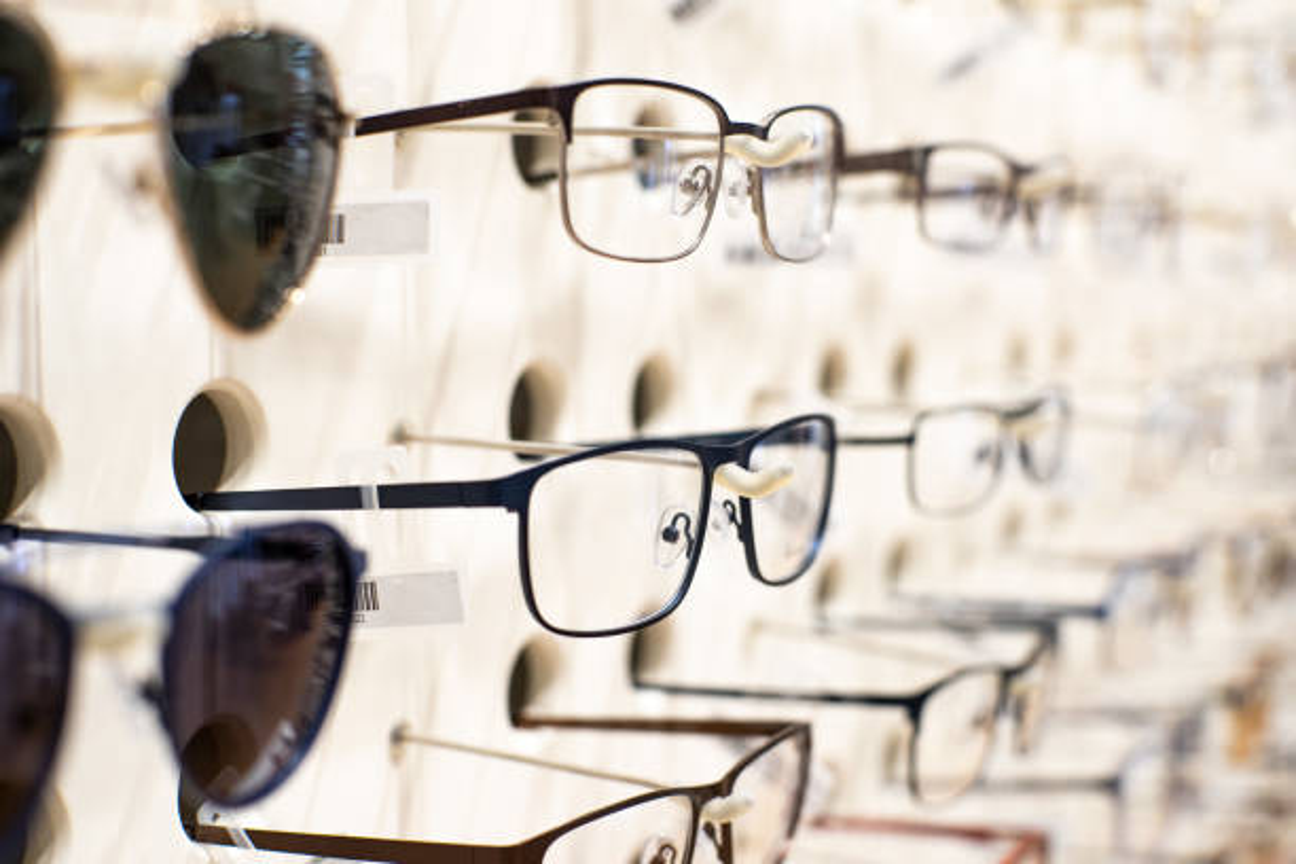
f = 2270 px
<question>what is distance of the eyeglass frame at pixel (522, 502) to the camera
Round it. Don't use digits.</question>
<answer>forty-seven centimetres</answer>
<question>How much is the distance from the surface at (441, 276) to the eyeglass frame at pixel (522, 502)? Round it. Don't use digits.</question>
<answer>nine centimetres</answer>
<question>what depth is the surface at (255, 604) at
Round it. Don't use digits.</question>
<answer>forty-two centimetres</answer>
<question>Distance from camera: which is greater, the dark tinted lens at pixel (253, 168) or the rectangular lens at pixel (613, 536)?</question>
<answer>the rectangular lens</answer>
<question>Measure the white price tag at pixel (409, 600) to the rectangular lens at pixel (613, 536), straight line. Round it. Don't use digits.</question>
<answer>seven centimetres</answer>
